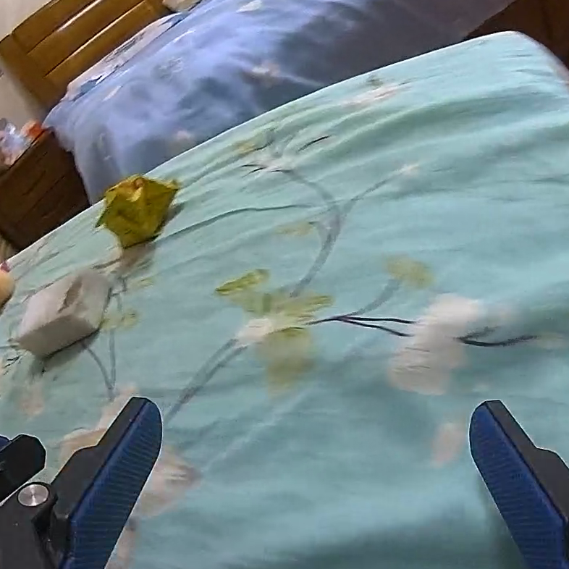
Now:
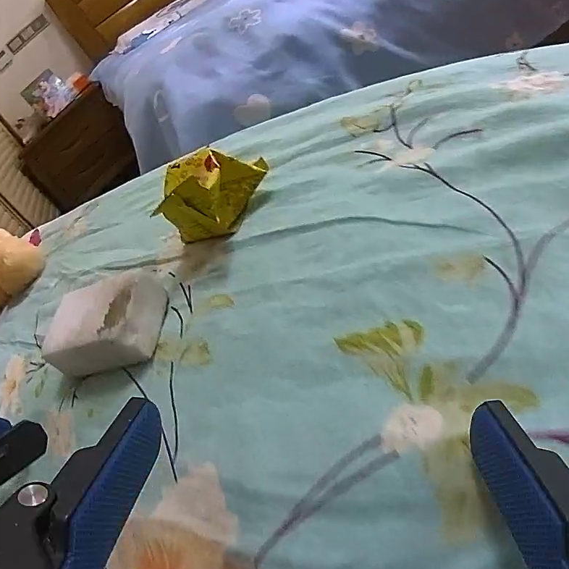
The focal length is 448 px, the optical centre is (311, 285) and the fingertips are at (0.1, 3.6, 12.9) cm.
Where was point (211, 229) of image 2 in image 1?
[140, 234]
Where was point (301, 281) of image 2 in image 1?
[197, 258]
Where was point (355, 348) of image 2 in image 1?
[226, 291]
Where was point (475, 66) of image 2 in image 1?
[338, 88]
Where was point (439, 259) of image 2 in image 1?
[282, 228]
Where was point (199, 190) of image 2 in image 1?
[128, 203]
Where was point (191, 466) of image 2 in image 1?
[121, 388]
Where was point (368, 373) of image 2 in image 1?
[232, 305]
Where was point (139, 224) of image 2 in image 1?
[90, 242]
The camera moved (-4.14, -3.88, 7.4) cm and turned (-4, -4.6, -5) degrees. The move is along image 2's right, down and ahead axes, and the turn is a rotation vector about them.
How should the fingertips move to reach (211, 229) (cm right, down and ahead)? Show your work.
In image 1: (140, 234)
Lens distortion: too large to triangulate
Depth by eye ~ 24.9 cm
Right of the camera ~ -5.7 cm
Down from the camera ~ -3.2 cm
From the fingertips = (right, down, depth) - fingertips = (-5.7, -3.2, 24.9) - (0.1, 3.6, 12.9) = (-5.8, -6.8, 12.0) cm
Would the fingertips close on that exact spot? no
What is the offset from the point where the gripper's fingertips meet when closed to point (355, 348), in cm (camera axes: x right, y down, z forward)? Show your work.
In image 1: (226, 291)
Lens distortion: small
Corrected for the turn = (226, 291) rotated by (4, 4.6, 5) degrees = (264, 254)
Shift in y = 254 - 348 = -94 px
Pixels from centre = 254 - 285 = -31 px
Depth = (focal length * move down - pixels from centre * move ahead) / shift = (448 * (-3.88) - (-31) * 7.4) / (-94) = (-1738.24 - (-229.4)) / (-94) = -1508.84 / (-94) = 16.1 cm
Right of the camera = (x - centre x) * depth / focal length = (355 - 311) * 16.1 / 448 = 1.6 cm
Down from the camera = (y - centre y) * depth / focal length = (348 - 285) * 16.1 / 448 = 2.3 cm
From the fingertips = (right, down, depth) - fingertips = (1.6, 2.3, 16.1) - (0.1, 3.6, 12.9) = (1.5, -1.3, 3.2) cm
Would the fingertips close on that exact spot? no
